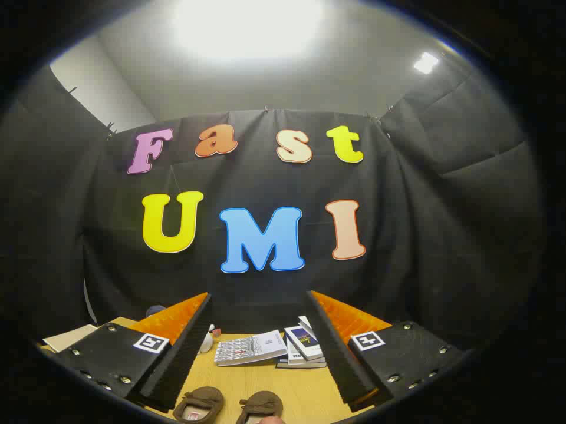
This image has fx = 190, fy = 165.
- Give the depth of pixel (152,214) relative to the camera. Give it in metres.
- It's about 0.762 m away.
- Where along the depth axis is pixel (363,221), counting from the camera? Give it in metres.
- Roughly 0.839 m from the viewpoint.
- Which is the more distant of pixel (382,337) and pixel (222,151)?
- Pixel (222,151) is more distant.
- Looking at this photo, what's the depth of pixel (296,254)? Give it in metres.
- It's 0.781 m away.
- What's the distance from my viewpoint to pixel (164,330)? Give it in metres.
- 0.072 m, roughly.
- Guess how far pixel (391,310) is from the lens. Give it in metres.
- Maybe 0.718 m.
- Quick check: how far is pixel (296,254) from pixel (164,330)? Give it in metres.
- The distance is about 0.730 m.
